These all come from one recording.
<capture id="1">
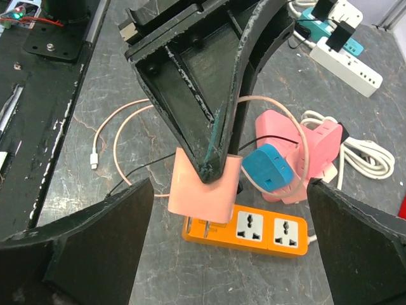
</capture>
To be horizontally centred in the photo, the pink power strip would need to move left.
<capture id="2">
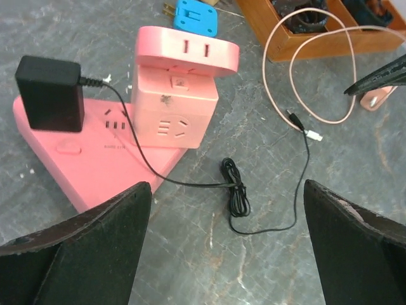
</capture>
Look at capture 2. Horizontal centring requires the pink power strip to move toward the right.
